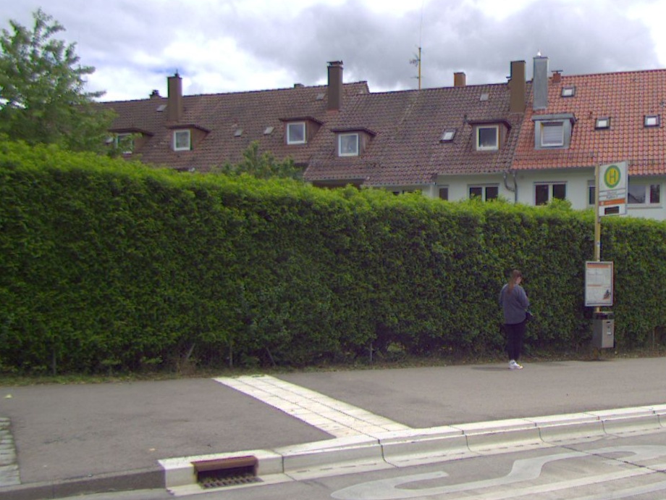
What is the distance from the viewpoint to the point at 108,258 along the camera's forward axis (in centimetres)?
1061

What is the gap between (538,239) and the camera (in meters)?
14.0

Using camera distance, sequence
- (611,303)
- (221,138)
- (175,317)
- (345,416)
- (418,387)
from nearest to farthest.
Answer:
(345,416) → (418,387) → (175,317) → (611,303) → (221,138)

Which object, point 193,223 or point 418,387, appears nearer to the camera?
point 418,387

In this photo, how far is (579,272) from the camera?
572 inches

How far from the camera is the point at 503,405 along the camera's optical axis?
837cm

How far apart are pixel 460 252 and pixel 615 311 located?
4554 mm

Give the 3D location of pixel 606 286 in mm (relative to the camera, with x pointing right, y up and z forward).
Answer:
(5773, -729, 14459)

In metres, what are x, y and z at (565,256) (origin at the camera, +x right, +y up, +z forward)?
(4.79, -0.12, 14.25)

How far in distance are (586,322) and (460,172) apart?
58.0 ft

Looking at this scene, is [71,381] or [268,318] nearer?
[71,381]

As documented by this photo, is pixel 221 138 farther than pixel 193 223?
Yes

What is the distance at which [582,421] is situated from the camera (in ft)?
25.9

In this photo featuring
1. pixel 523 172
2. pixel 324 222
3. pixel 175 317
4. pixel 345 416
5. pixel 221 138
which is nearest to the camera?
pixel 345 416

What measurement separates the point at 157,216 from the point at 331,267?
9.44ft

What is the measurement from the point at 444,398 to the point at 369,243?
166 inches

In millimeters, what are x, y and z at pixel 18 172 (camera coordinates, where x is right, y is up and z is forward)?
(-4105, 951, 10218)

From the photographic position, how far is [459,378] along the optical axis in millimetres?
10311

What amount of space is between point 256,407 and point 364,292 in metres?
4.57

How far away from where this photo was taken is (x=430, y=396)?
879cm

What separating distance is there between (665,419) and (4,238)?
29.1ft

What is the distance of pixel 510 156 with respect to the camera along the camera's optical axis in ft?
99.5

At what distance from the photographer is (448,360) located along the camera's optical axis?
1255cm
